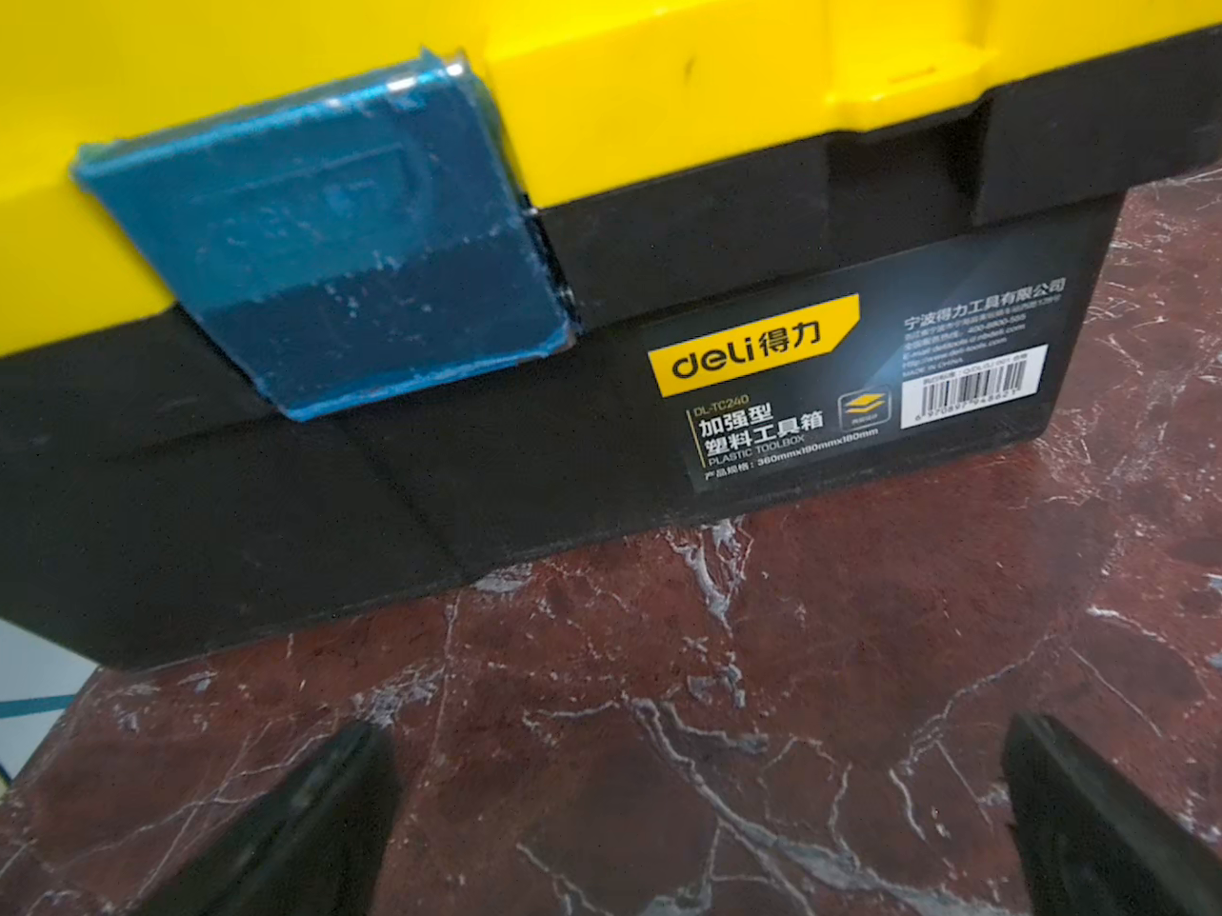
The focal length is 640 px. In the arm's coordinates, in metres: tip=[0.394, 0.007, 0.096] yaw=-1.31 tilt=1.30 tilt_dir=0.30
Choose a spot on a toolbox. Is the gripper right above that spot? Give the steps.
Toolbox: pixel (275, 317)
Where the gripper would land: (751, 881)
Offset right in the picture ≈ -0.073 m
Offset up in the picture ≈ 0.060 m
Picture right, in the arm's axes = (cos(yaw), sin(yaw)) = (cos(-1.31), sin(-1.31)) = (0.258, -0.966)
Picture up, in the arm's axes = (-sin(yaw), cos(yaw)) = (0.966, 0.258)
Move = offset right × picture right + offset up × picture up = -0.073 × (0.258, -0.966) + 0.060 × (0.966, 0.258) = (0.039, 0.086) m
Target = tip + move = (0.394, 0.007) + (0.039, 0.086) = (0.433, 0.093) m
Distance to move = √(0.039² + 0.086²) = 0.094 m
Lined up (within 0.02 m)? 0.094 ≥ 0.02, so no
